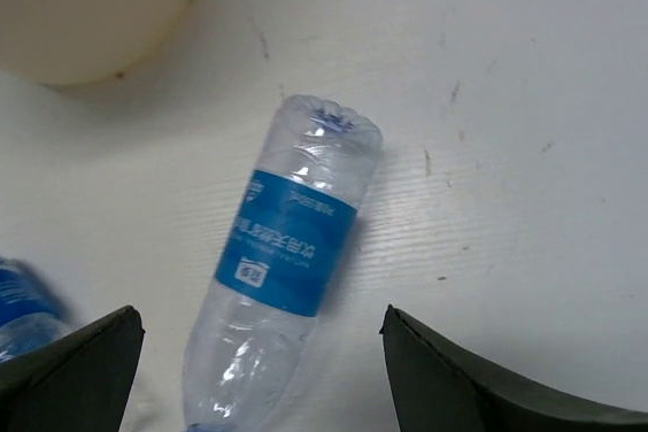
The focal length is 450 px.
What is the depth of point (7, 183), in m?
0.355
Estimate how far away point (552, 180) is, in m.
0.245
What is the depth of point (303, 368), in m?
0.281
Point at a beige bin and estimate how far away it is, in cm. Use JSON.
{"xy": [48, 35], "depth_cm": 25.9}
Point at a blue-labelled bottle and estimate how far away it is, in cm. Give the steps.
Location: (322, 152)
Edge pixels: (215, 275), (316, 314)
Apparent size = √((316 − 215)² + (314 − 275)²) = 108 px
True size ≈ 5.8 cm
Depth = focal length × true size / apparent size = 450 × 5.8 / 108 = 24.2 cm
